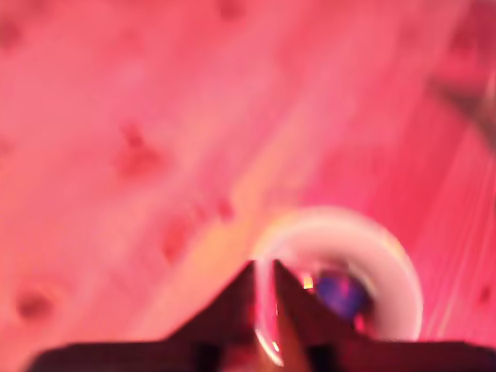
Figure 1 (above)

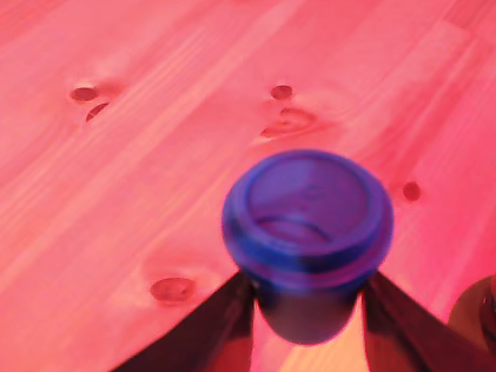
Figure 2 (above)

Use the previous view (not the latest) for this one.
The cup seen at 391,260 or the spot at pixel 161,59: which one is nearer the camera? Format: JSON {"answer": "cup seen at 391,260"}
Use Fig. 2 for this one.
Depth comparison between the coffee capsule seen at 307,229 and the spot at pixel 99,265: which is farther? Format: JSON {"answer": "spot at pixel 99,265"}
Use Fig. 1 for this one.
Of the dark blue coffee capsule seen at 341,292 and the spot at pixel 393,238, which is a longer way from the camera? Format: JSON {"answer": "spot at pixel 393,238"}
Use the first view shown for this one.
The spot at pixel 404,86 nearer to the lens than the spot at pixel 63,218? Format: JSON {"answer": false}
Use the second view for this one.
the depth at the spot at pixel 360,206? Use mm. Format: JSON {"answer_mm": 98}
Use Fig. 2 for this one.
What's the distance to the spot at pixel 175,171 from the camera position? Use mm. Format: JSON {"answer_mm": 319}
